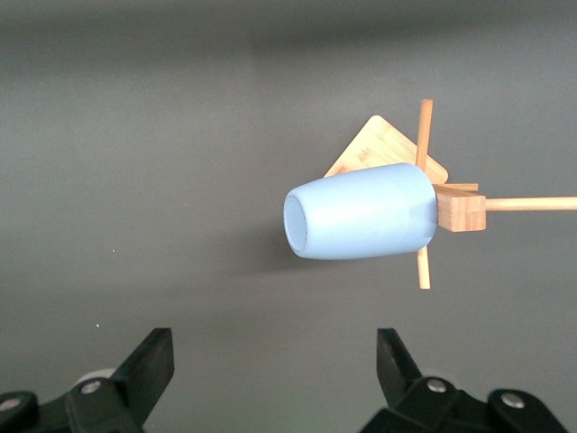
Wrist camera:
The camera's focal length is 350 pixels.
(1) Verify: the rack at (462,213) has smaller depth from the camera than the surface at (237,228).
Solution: Yes
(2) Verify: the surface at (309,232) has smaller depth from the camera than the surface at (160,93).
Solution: Yes
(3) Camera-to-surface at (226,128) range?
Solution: 57.8 cm
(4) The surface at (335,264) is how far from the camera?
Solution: 60.6 cm
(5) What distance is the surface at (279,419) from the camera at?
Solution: 65.8 cm
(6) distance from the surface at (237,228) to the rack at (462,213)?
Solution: 41.5 cm
